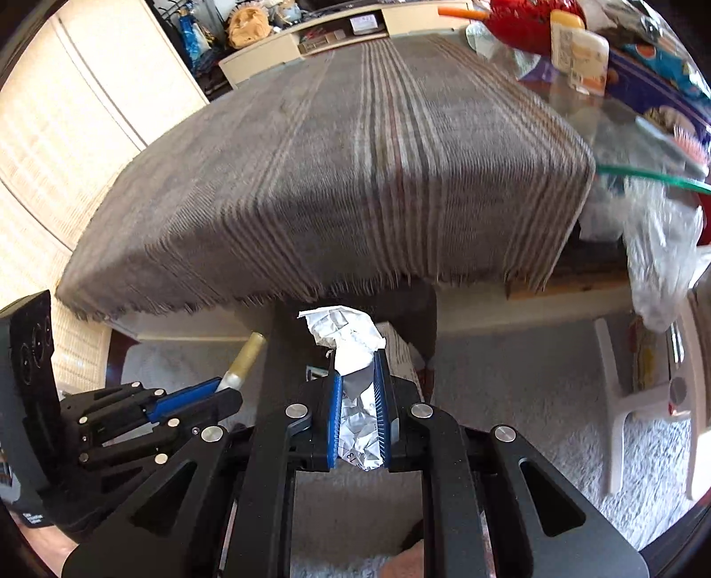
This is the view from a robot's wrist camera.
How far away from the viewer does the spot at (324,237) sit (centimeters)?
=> Approximately 21 cm.
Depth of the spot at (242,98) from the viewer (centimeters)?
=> 39 cm, roughly.
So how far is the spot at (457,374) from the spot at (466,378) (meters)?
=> Roughly 0.02 m.
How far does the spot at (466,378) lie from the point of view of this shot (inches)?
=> It's 17 in away.
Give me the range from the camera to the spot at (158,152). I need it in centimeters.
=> That's 44 cm.
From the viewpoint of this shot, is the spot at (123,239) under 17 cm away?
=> No
